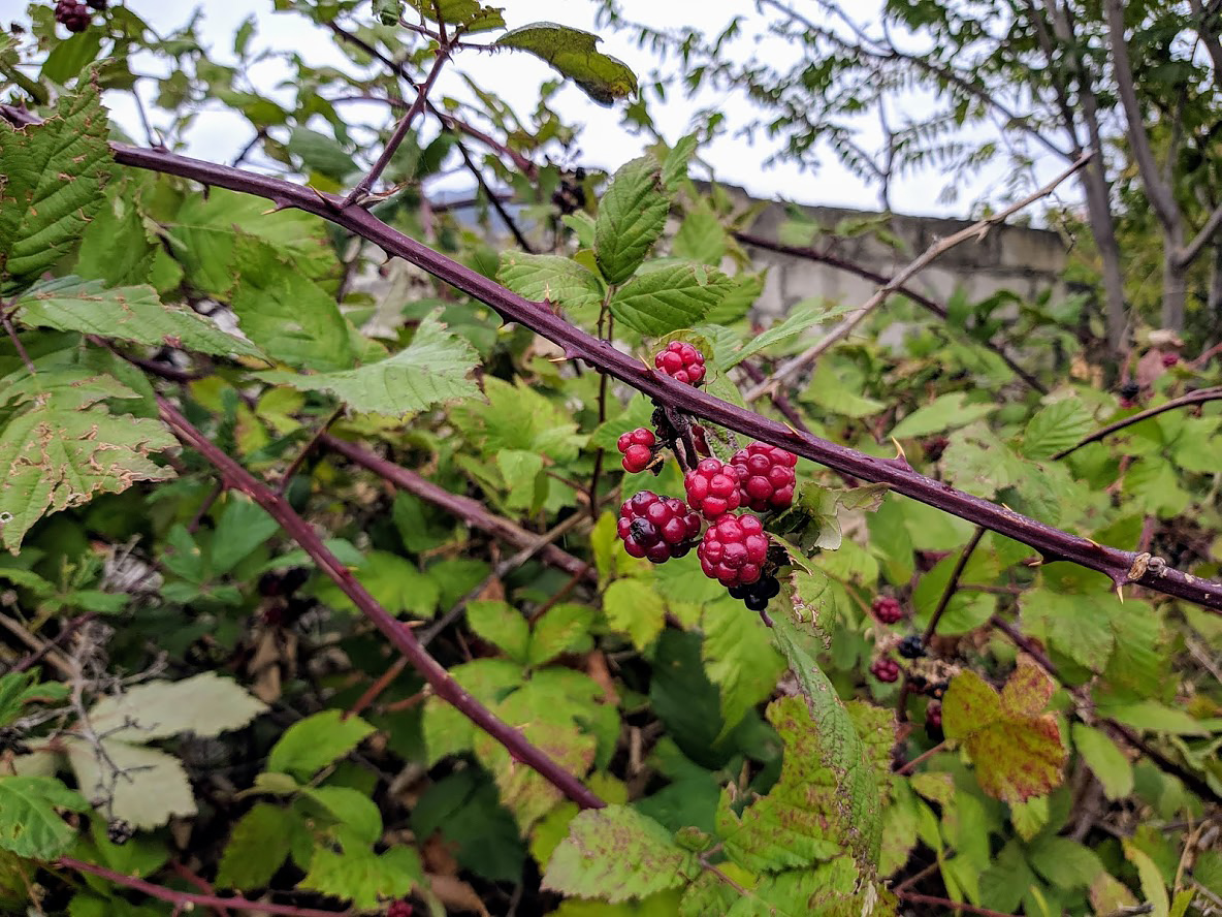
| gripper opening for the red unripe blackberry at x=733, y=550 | 1.5 cm |
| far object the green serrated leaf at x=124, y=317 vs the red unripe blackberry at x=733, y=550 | The green serrated leaf |
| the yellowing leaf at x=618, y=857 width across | 2.8 cm |
